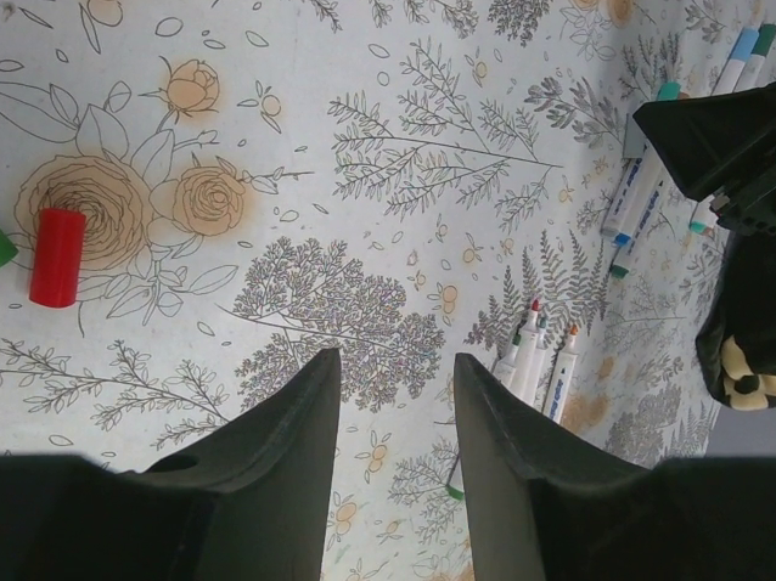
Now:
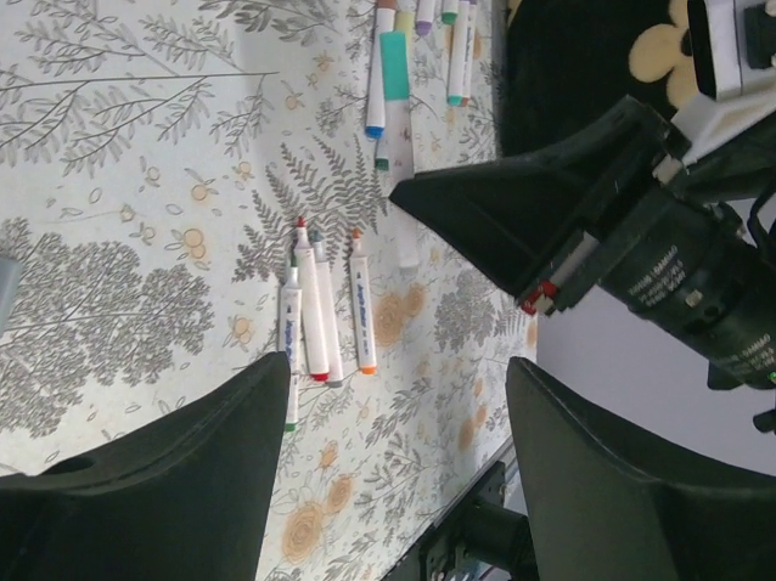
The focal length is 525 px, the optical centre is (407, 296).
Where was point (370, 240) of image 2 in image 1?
[582, 339]
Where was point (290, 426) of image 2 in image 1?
[461, 494]
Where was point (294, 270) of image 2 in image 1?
[515, 348]
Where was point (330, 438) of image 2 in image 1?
hidden
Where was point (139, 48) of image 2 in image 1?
[471, 124]
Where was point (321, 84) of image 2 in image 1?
[592, 185]
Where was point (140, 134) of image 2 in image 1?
[446, 194]
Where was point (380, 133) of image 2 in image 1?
[624, 241]
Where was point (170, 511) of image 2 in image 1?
on the gripper
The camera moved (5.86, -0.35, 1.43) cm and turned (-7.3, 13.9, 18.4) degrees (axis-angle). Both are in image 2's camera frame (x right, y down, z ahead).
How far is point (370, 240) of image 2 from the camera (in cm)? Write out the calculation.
Same point in image 1: (582, 339)
Lens distortion: small
Corrected for the turn = (582, 339) rotated by (7.3, -13.9, -18.4) degrees = (445, 237)
Disparity in x = 445 − 370 = 75 px
Pixels from centre = 445 − 407 = 38 px
Depth = (focal length × move right − pixels from centre × move ahead) / disparity = (525 × 5.86 − 38 × 1.43) / 75 = (3076.5 − 54.34) / 75 = 3022.16 / 75 = 40.3 cm
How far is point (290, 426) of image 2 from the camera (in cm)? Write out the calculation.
Same point in image 1: (461, 494)
Lens distortion: small
Corrected for the turn = (461, 494) rotated by (7.3, -13.9, -18.4) degrees = (382, 414)
Disparity in x = 382 − 290 = 92 px
Pixels from centre = 382 − 407 = -25 px
Depth = (focal length × move right − pixels from centre × move ahead) / disparity = (525 × 5.86 − (-25) × 1.43) / 92 = (3076.5 − (-35.75)) / 92 = 3112.25 / 92 = 33.8 cm
